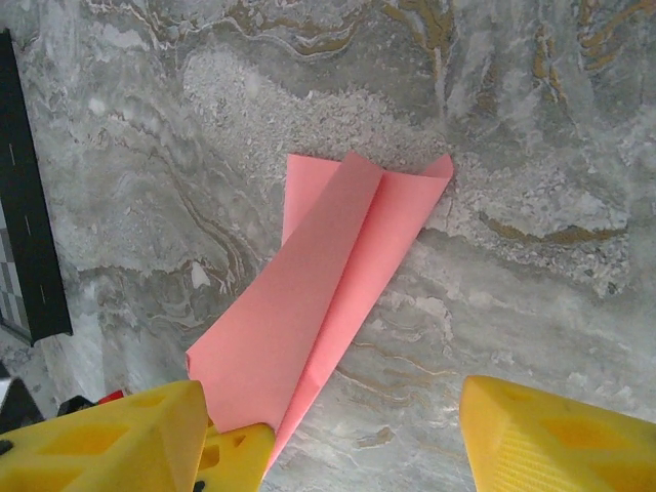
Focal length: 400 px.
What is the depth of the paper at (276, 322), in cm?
17.5
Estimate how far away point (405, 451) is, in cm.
17.1
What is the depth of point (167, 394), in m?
0.082
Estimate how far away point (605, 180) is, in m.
0.108
